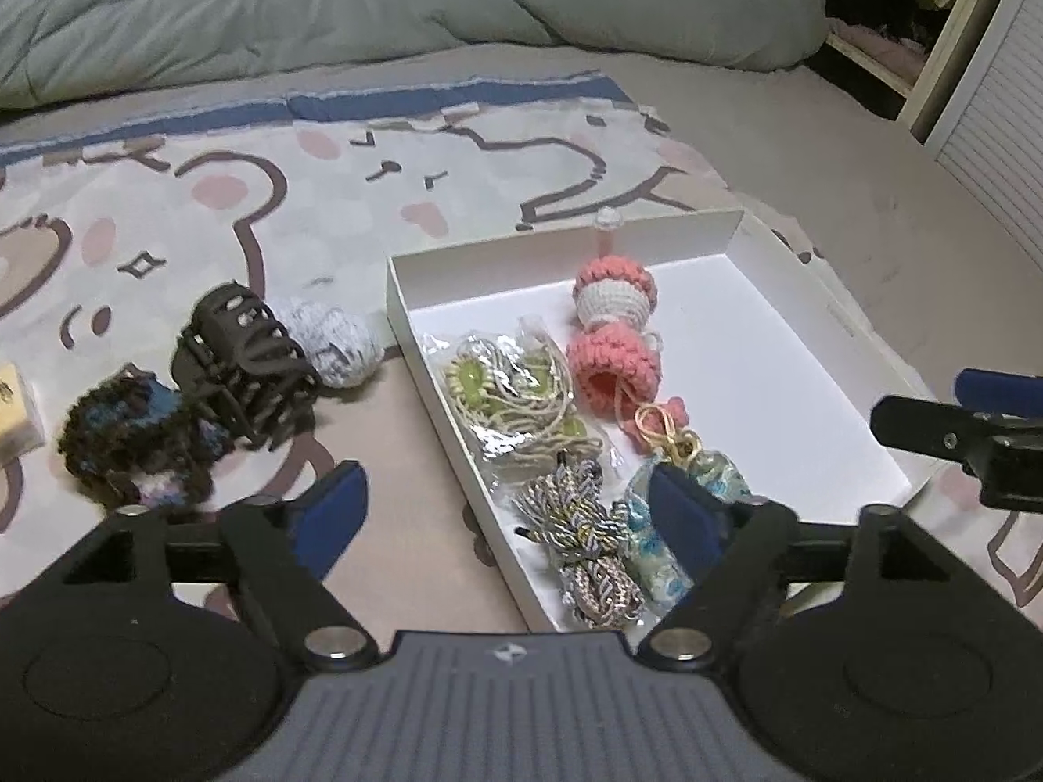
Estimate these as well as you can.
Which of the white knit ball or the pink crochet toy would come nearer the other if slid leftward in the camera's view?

The pink crochet toy

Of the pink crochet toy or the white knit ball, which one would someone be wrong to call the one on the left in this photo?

The pink crochet toy

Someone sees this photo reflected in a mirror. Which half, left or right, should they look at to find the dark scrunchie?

Right

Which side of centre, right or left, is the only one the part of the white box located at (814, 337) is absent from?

Left

